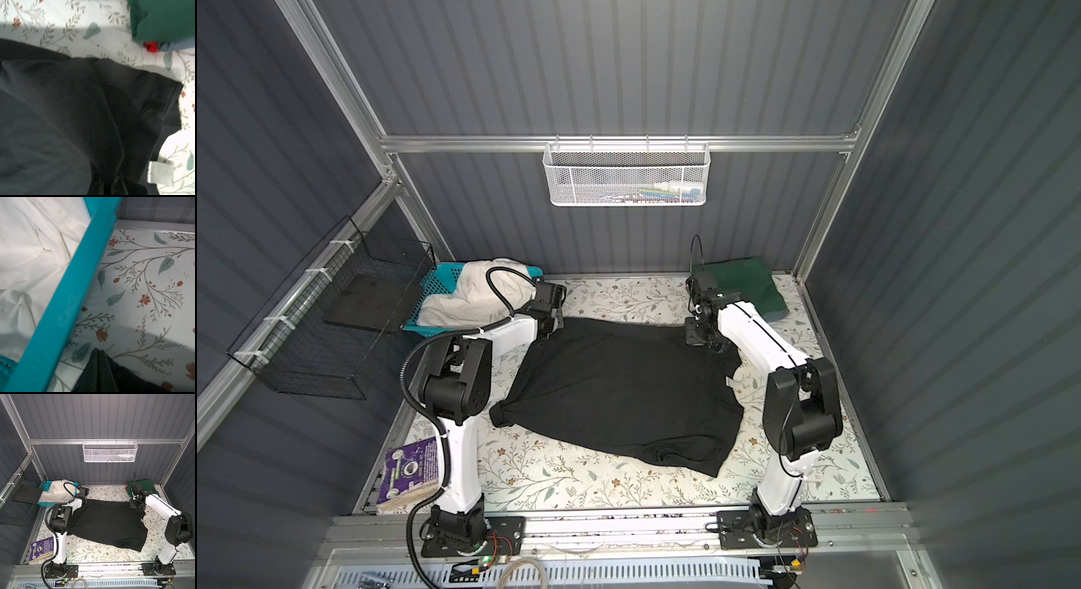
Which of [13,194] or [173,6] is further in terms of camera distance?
[13,194]

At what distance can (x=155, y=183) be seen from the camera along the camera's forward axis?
0.209 meters

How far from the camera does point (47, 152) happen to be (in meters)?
0.207

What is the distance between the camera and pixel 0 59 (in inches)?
7.59

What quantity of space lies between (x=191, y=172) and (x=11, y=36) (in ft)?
1.207

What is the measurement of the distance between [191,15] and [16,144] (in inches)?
11.18

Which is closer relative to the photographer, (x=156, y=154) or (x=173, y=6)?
(x=173, y=6)

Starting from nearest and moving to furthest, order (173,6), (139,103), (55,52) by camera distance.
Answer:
1. (173,6)
2. (139,103)
3. (55,52)

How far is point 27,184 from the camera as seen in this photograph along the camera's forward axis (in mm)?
214

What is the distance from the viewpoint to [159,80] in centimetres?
18.1

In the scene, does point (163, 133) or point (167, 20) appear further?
point (163, 133)

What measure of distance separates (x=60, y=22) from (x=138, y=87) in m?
0.153

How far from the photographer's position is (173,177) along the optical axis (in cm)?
20.6

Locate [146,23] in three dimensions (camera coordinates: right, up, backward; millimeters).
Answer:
(53, 75, -130)

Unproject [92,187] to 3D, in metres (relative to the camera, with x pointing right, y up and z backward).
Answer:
(-0.003, -0.047, -0.069)

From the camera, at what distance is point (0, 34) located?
209mm

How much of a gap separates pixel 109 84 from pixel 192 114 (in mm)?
149

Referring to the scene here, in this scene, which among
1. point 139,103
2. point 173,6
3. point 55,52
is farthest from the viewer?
point 55,52

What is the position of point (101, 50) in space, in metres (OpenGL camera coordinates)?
(0.007, 0.071, -0.199)

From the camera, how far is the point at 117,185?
0.222 ft

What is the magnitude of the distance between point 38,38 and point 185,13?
20.1cm

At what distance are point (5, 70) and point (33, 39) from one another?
0.199ft

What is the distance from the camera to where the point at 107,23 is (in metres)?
0.195
